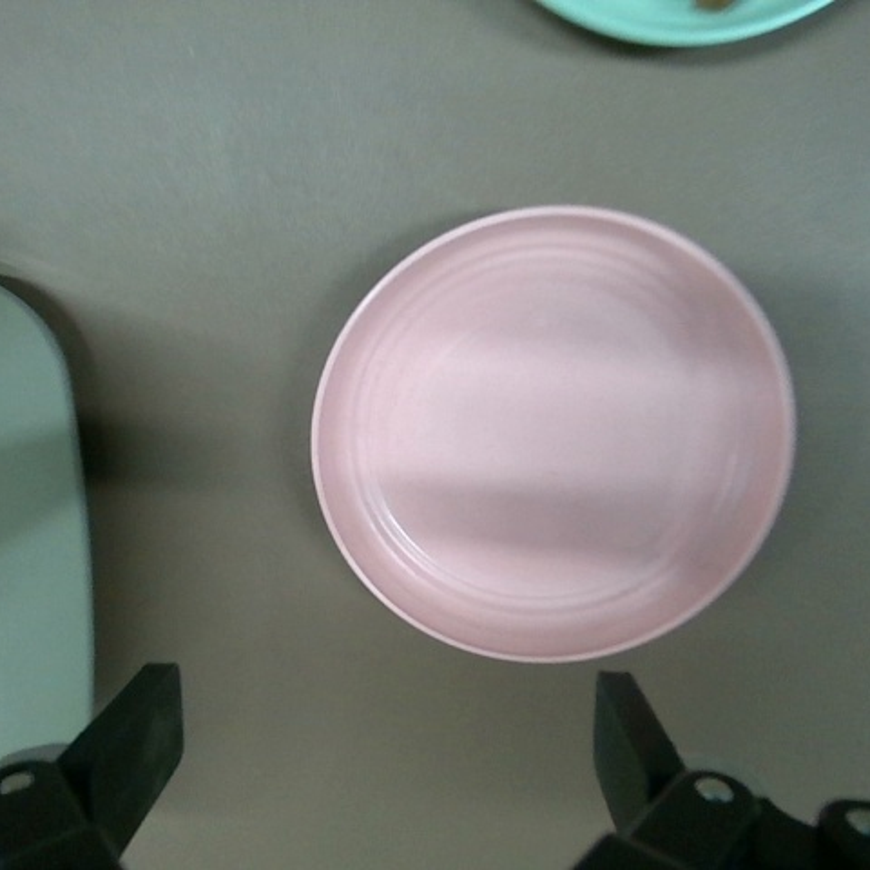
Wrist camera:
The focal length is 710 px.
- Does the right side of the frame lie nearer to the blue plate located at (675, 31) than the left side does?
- yes
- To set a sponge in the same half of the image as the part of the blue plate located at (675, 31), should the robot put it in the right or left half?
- right
